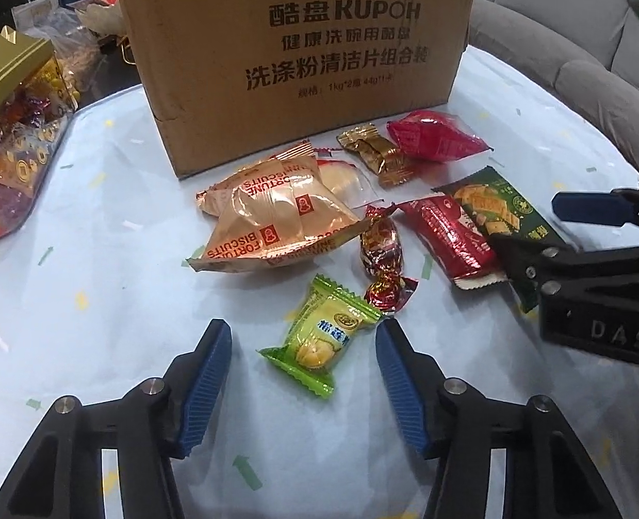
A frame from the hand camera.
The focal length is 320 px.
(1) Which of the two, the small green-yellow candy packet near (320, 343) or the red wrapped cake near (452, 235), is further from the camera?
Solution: the red wrapped cake
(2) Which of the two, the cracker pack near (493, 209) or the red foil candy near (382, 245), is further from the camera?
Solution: the cracker pack
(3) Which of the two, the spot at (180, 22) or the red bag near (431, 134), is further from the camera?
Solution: the red bag near (431, 134)
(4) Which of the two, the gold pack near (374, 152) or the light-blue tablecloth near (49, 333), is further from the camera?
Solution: the gold pack
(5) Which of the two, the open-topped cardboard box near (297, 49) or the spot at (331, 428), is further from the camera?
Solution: the open-topped cardboard box near (297, 49)
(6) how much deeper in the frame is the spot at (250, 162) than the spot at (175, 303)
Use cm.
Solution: 5.4 centimeters
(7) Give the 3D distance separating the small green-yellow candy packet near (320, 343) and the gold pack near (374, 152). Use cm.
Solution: 11.9 centimeters
